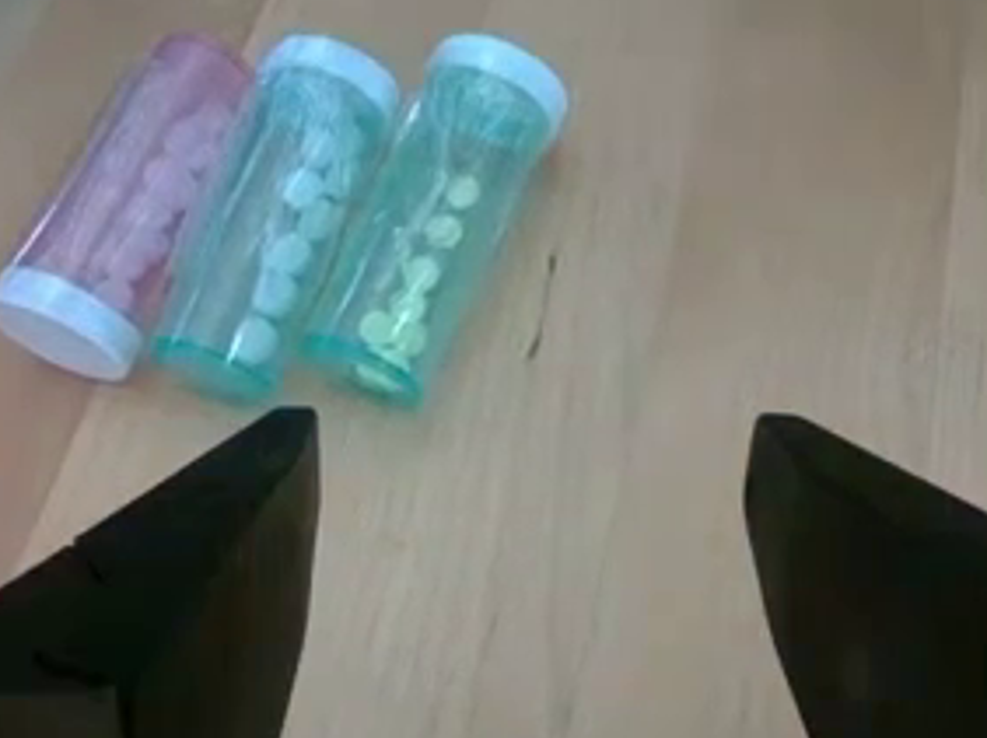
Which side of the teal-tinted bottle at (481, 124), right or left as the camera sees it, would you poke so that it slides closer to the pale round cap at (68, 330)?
right
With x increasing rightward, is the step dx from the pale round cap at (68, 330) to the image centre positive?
yes
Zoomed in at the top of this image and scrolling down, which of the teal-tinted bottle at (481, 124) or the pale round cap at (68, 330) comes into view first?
the teal-tinted bottle
